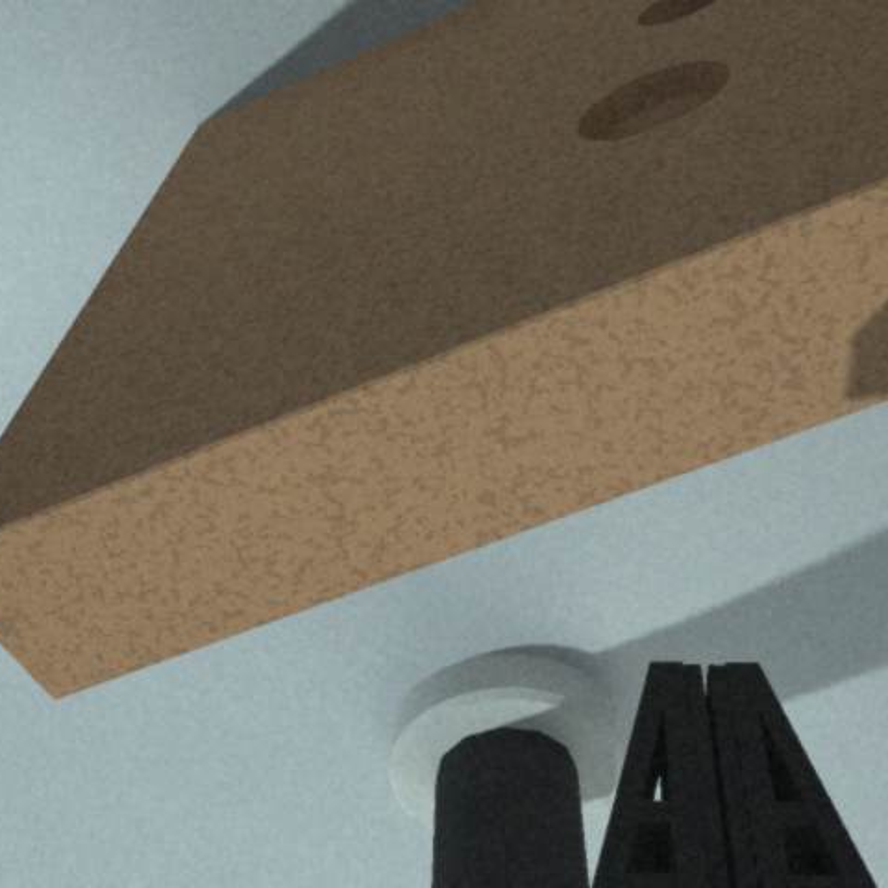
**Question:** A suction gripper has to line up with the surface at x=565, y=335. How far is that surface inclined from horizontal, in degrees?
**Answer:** 0°

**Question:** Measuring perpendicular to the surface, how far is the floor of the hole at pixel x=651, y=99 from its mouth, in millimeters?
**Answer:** 5 millimetres

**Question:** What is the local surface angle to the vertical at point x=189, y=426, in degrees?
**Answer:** 0°

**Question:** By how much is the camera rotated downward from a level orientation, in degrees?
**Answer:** 56°

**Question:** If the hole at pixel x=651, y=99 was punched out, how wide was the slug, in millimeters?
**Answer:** 26 millimetres

